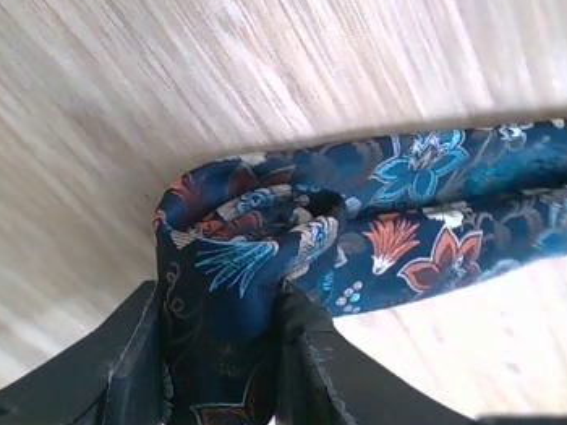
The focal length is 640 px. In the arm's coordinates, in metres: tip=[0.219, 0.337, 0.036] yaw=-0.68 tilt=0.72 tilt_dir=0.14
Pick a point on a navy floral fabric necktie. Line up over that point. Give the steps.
Navy floral fabric necktie: at (378, 221)
Going straight down, the gripper lands at: (178, 262)
Offset right in the image ≈ 0.063 m
Offset up in the image ≈ 0.002 m
Image right, in the arm's axes = (cos(yaw), sin(yaw)) = (cos(-0.68), sin(-0.68)) = (0.778, -0.629)
Image up, in the arm's axes = (-sin(yaw), cos(yaw)) = (0.629, 0.778)
Move = offset right × image right + offset up × image up = 0.063 × (0.778, -0.629) + 0.002 × (0.629, 0.778) = (0.050, -0.038) m
Goal = tip + move = (0.219, 0.337) + (0.050, -0.038) = (0.269, 0.299) m
Distance to move = √(0.050² + (-0.038)²) = 0.063 m
Lined up before moving (within 0.02 m)? 0.063 ≥ 0.02, so no
